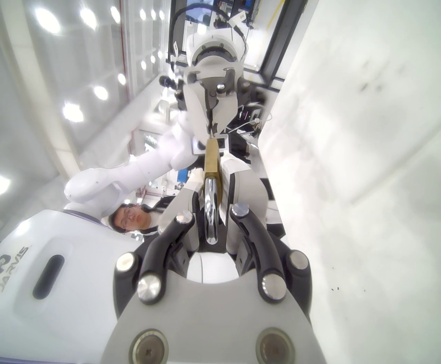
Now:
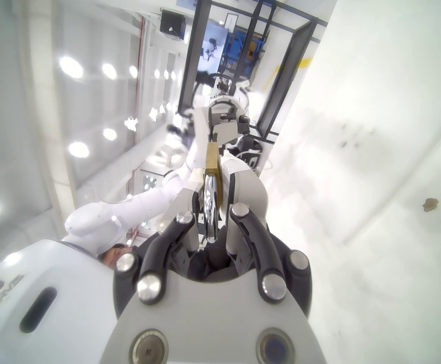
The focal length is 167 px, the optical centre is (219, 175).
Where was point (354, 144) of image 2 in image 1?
[377, 86]
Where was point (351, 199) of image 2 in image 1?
[365, 155]
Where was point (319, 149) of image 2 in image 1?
[332, 95]
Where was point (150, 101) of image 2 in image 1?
[139, 50]
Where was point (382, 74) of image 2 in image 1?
out of view
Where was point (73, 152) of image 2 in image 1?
[67, 116]
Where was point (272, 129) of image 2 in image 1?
[277, 74]
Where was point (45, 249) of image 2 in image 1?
[47, 219]
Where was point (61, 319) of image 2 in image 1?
[72, 282]
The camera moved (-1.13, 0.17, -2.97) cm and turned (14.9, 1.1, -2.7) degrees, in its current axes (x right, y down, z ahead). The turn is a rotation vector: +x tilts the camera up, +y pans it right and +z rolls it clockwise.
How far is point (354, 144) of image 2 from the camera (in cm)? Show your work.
Same point in image 1: (377, 86)
Lens distortion: too large to triangulate
Depth ~ 24.1 cm
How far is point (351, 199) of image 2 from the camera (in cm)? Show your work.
Same point in image 1: (365, 155)
Lens distortion: too large to triangulate
Depth ~ 22.4 cm
